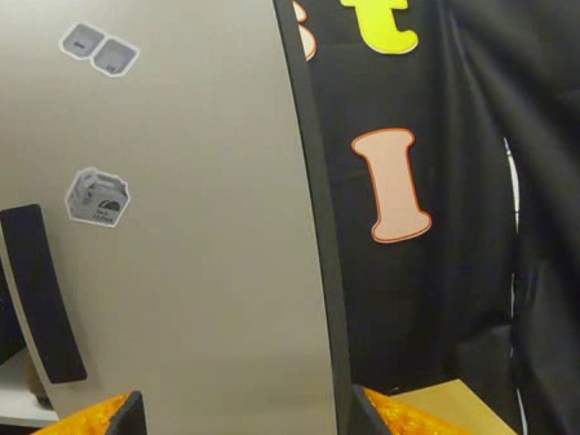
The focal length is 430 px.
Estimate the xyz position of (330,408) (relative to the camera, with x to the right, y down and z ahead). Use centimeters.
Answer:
(4.3, 20.7, 35.7)

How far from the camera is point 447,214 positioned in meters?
1.058

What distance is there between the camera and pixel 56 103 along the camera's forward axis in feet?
0.885

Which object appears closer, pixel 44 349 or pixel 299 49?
pixel 44 349

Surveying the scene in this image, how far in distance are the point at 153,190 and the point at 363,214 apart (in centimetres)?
76.8

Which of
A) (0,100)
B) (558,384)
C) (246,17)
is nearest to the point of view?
(0,100)

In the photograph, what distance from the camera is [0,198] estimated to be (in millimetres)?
259

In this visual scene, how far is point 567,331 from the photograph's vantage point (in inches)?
31.89

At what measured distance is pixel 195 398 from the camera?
1.043 ft

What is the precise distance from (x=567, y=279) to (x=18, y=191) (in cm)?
106.2

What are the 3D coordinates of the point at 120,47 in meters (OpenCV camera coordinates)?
(-0.130, -0.156, 0.282)

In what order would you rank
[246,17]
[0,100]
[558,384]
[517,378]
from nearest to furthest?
[0,100] < [246,17] < [558,384] < [517,378]

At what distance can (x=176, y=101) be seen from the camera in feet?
0.981

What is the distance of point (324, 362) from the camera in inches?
13.83

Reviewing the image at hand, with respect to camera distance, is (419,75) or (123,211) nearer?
(123,211)

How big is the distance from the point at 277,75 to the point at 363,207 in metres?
0.725

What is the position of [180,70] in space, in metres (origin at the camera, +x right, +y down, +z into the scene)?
(-0.084, -0.133, 0.298)

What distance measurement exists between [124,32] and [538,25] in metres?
0.911

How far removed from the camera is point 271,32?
31.6cm

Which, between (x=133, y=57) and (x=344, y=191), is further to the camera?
(x=344, y=191)

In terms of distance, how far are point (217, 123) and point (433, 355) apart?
1029 mm

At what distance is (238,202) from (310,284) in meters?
0.099

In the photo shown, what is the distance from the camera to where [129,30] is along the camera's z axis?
0.283m
